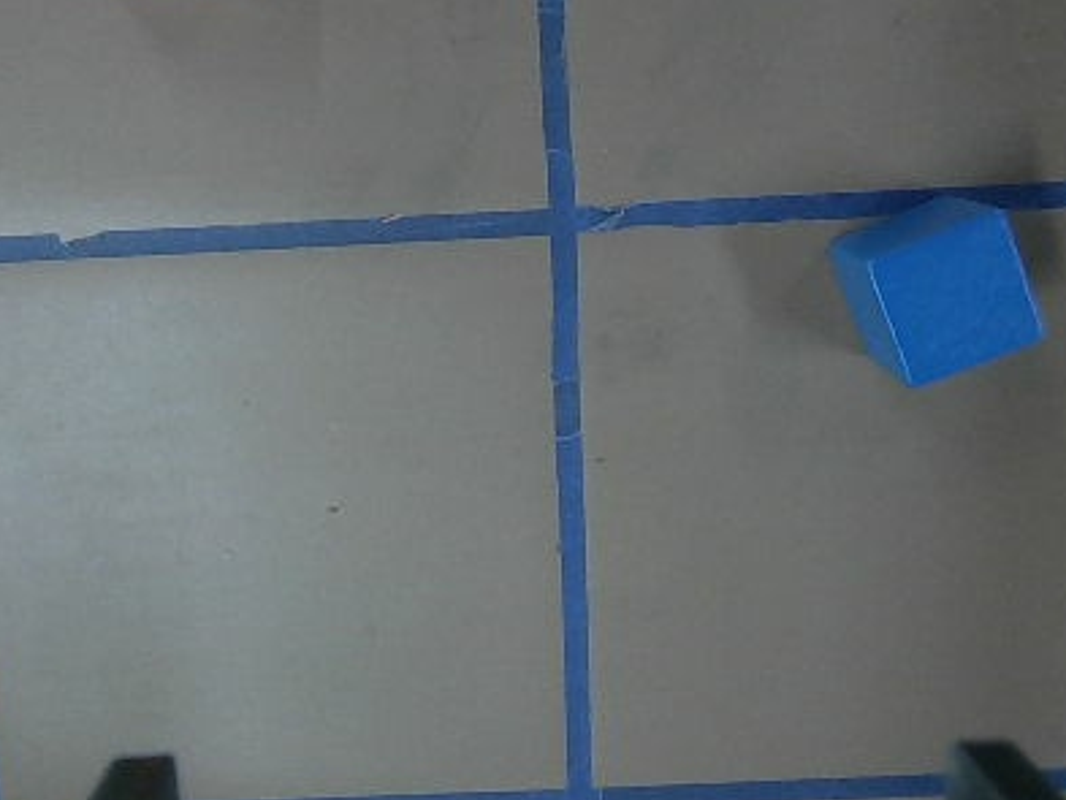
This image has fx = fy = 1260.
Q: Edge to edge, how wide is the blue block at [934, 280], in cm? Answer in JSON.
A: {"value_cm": 5.7}
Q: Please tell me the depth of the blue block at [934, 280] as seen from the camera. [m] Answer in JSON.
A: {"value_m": 0.422}
